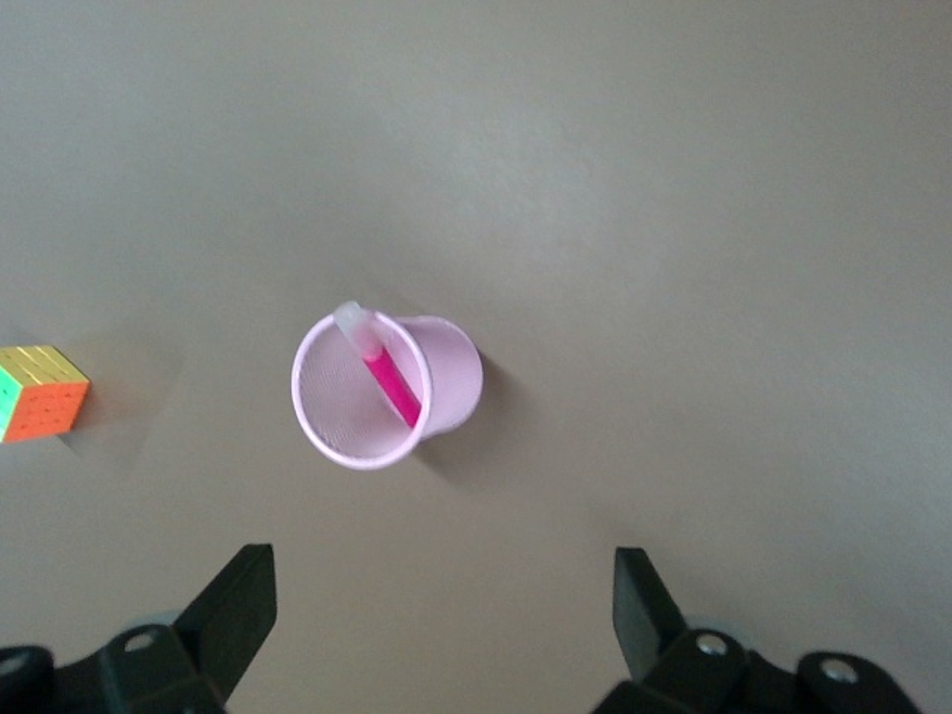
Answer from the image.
Query: Does the ray from the fingers go within 40 millimetres of the pink marker near (351, 319)?
(A) Yes (B) No
Result: B
Query: Which one, up or down in the camera frame, makes the tool point straight at the light pink cup near (345, 412)?
(A) down (B) up
Result: B
Query: How far do the fingertips need to slide left or right to match up with the light pink cup near (345, 412)?
(A) right by 76 millimetres (B) left by 76 millimetres
Result: B
Query: The pink marker near (351, 319) — how far ahead of the fingertips along the approach axis?
(A) 311 millimetres (B) 639 millimetres (C) 151 millimetres
Result: C
